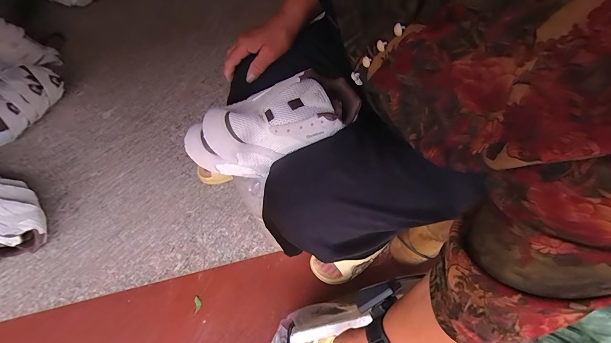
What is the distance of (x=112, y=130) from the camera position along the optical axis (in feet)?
3.138

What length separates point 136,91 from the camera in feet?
3.318

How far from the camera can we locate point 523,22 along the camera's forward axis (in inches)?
6.05

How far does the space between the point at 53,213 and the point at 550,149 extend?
3.699 feet

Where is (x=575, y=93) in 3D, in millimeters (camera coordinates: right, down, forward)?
(132, -38, 139)

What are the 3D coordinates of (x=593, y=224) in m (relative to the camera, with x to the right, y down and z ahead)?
(0.153, 0.028, 0.151)

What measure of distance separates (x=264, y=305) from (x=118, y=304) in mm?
386

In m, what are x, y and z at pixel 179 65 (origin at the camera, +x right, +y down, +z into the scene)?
(-0.461, -0.390, 1.038)

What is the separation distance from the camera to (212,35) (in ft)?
3.568

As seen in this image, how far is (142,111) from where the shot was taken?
0.976 metres

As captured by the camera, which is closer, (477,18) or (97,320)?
(477,18)

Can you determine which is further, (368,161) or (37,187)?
(37,187)

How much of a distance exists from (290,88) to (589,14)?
30.7 cm

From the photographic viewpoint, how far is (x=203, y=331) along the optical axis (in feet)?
2.219

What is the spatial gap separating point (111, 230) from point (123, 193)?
111 mm

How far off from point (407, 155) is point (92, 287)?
846mm

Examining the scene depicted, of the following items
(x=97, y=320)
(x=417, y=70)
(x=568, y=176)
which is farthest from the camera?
(x=97, y=320)

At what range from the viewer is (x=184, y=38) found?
110.1 centimetres

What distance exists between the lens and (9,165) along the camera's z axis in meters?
0.932

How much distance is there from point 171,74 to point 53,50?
53.8 cm

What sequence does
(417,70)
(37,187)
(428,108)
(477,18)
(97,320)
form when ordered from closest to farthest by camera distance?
(477,18), (417,70), (428,108), (97,320), (37,187)

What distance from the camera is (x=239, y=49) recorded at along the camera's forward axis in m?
0.414
